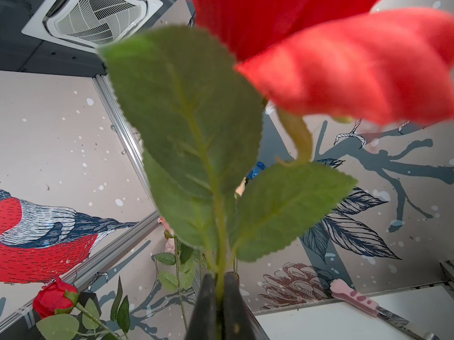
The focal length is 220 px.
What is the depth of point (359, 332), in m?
0.518
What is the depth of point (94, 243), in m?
0.610
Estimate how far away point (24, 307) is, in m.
0.412
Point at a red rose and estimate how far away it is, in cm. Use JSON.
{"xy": [52, 302], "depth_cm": 35.0}
